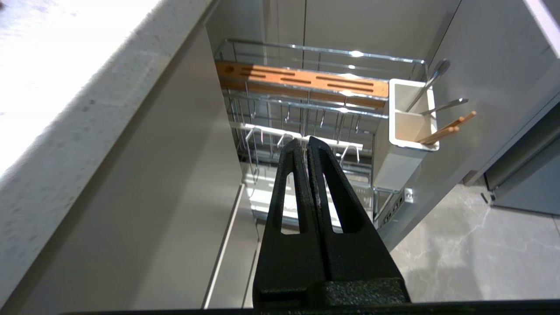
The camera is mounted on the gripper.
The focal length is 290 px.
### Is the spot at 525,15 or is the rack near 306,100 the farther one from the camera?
the rack near 306,100

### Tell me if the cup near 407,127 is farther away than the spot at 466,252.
no

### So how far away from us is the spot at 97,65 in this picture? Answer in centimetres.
16.1 centimetres

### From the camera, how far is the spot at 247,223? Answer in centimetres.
71.0 centimetres

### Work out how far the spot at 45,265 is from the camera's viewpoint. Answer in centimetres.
16.6 centimetres

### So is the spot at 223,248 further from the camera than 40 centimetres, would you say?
yes

